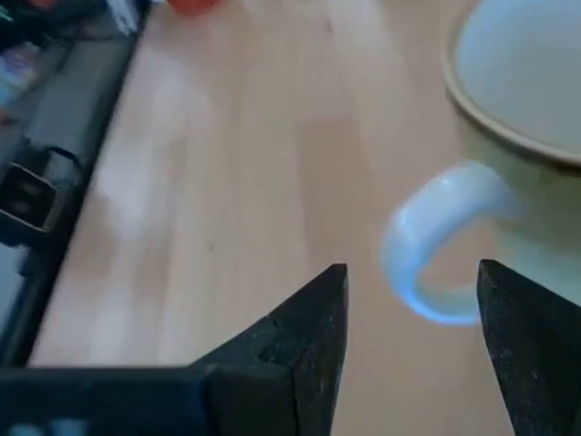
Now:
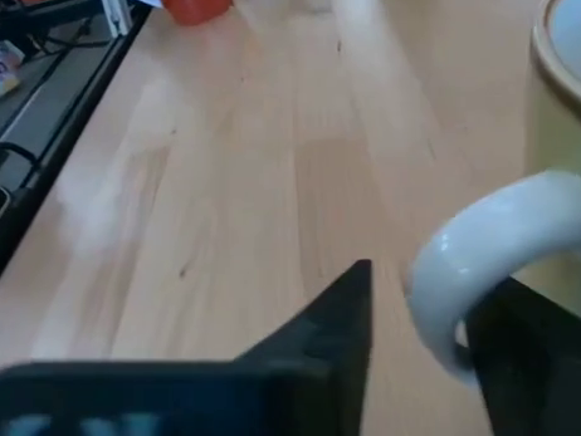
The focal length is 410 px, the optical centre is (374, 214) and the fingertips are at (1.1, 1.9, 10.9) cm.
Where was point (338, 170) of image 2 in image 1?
[334, 148]
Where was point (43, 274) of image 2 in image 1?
[98, 258]
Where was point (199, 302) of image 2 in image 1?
[226, 273]
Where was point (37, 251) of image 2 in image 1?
[88, 241]
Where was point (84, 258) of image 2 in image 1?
[129, 242]
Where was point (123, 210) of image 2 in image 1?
[156, 198]
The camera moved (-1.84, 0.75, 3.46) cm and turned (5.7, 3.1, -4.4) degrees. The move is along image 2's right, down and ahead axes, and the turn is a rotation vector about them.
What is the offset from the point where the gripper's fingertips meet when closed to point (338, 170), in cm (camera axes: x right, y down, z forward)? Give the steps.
In image 1: (334, 148)
Lens distortion: small
Corrected for the turn = (334, 148) rotated by (-5.7, -3.1, 4.4) degrees = (316, 185)
Shift in x = 316 - 338 = -22 px
Pixels from centre = 316 - 374 = -58 px
Depth = (focal length * move right - pixels from centre * move ahead) / shift = (410 * (-1.84) - (-58) * 3.46) / (-22) = (-754.4 - (-200.68)) / (-22) = -553.72 / (-22) = 25.2 cm
Right of the camera = (x - centre x) * depth / focal length = (338 - 374) * 25.2 / 410 = -2.2 cm
Down from the camera = (y - centre y) * depth / focal length = (170 - 214) * 25.2 / 410 = -2.7 cm
From the fingertips = (right, down, depth) - fingertips = (-2.2, -2.7, 25.2) - (1.1, 1.9, 10.9) = (-3.3, -4.6, 14.3) cm
Between the fingers? no
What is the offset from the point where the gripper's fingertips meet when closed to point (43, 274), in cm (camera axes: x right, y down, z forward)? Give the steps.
In image 1: (98, 258)
Lens distortion: small, but the parallax is too slight for a reliable depth
Depth ≈ 23.9 cm
Right of the camera ≈ -19.6 cm
Down from the camera ≈ 3.5 cm
From the fingertips = (right, down, depth) - fingertips = (-19.6, 3.5, 23.9) - (1.1, 1.9, 10.9) = (-20.7, 1.6, 13.0) cm
Between the fingers? no
